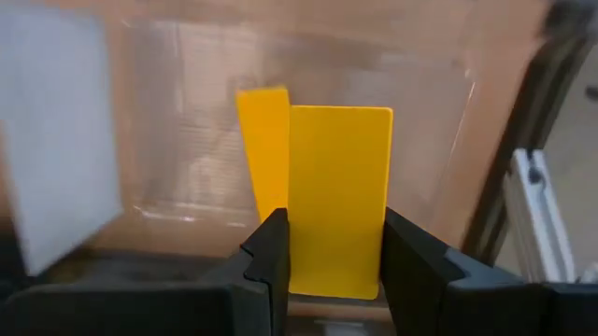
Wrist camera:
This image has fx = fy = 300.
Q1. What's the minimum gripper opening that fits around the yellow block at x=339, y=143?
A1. 1.1 inches

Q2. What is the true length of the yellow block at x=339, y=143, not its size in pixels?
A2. 2.2 inches

